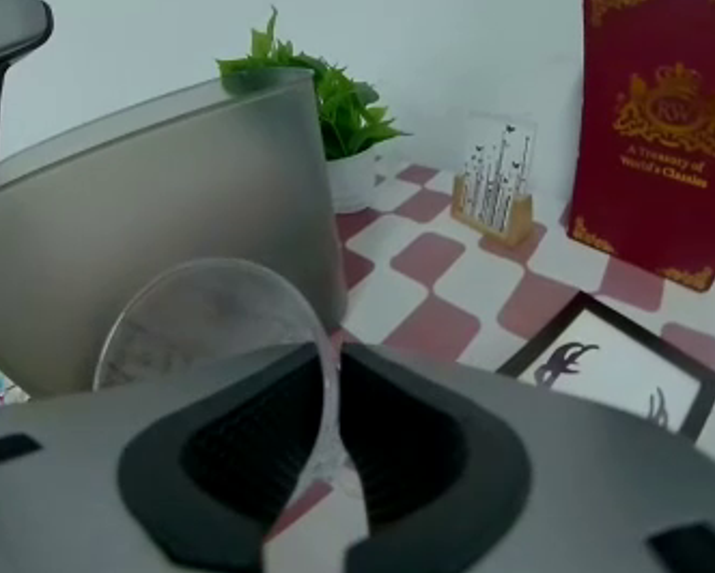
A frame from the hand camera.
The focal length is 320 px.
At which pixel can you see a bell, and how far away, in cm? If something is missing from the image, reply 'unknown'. unknown
Give the pixel coordinates of the basket. If something is missing from the image, reply 'unknown'. <160, 201>
